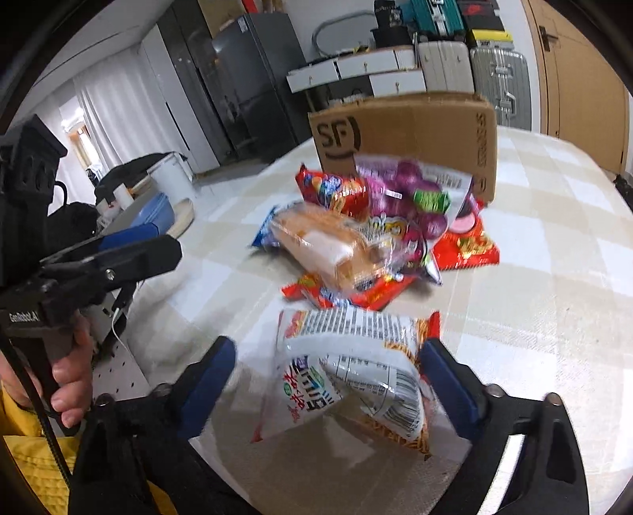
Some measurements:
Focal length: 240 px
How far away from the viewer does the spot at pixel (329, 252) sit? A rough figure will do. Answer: approx. 15 cm
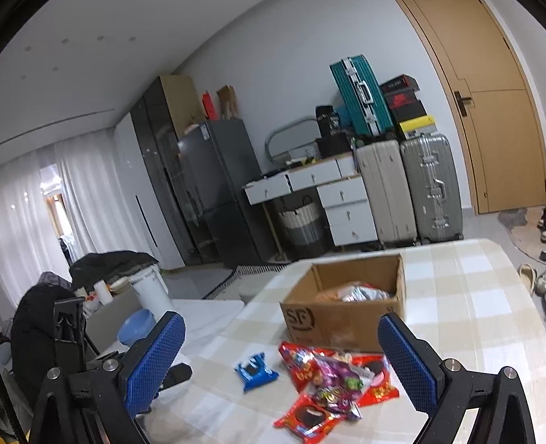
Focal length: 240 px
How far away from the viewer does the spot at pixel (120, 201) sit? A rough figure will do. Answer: approx. 349 cm
